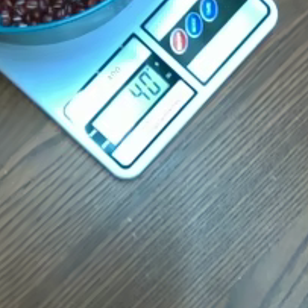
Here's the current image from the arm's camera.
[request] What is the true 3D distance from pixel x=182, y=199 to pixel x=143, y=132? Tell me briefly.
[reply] Estimated: 2.0 in.
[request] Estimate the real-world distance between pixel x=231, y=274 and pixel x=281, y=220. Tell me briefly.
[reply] About 1.9 in apart.
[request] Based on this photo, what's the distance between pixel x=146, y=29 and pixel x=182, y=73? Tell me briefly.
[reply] Best guess: 1.4 in.
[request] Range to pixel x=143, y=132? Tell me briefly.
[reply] Somewhere near 12.3 in.
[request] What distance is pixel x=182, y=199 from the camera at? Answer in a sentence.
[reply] It's about 12.7 in away.
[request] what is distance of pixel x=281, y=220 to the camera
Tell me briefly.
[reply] 12.7 in, roughly.
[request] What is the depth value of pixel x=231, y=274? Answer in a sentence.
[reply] Pixel x=231, y=274 sits about 12.5 in away.
